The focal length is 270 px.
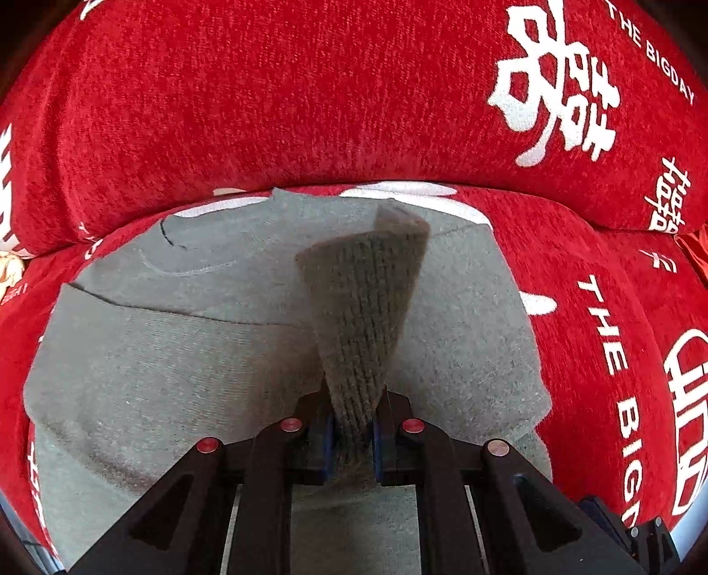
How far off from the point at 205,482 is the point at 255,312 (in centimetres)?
12.4

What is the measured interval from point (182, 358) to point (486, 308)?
0.195 metres

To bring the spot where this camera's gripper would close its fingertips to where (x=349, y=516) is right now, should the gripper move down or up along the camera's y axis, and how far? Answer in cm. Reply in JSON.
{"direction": "down", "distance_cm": 6.8}

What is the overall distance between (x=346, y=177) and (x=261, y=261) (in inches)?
4.54

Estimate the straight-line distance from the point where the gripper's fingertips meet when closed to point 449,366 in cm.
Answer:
5.0

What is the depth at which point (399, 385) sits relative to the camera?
0.432 feet

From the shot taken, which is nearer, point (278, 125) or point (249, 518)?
point (249, 518)

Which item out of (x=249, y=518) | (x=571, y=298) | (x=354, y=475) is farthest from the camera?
(x=571, y=298)

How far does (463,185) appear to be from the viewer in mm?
262

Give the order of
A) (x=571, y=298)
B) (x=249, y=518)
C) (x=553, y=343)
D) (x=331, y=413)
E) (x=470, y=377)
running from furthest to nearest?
(x=571, y=298) > (x=553, y=343) > (x=470, y=377) > (x=331, y=413) > (x=249, y=518)

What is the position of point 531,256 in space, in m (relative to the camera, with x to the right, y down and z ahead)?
(0.154, -0.039, 0.204)

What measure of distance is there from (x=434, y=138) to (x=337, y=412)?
21.7 cm

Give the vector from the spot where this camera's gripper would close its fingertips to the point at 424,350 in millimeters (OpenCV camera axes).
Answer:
(37, -8, 14)

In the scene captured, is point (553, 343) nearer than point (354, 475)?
No

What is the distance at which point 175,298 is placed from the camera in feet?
0.567

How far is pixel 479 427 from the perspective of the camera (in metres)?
0.112

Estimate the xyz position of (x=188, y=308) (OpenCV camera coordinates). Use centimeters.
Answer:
(-11.9, 0.5, 16.8)

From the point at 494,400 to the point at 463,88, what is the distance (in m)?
0.217

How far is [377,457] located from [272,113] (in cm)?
22.4

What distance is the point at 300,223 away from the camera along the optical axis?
20.9 cm

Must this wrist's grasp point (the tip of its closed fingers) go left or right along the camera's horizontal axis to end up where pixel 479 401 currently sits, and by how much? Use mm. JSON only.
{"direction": "right", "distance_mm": 62}

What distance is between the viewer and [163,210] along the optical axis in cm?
24.3

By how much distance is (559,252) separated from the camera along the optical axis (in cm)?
20.8

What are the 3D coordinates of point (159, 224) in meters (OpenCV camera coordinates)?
(-0.206, -0.081, 0.223)

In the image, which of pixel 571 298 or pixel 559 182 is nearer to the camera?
pixel 571 298

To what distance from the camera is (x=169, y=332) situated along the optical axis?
0.156 metres

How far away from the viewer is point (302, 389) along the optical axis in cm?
13.5
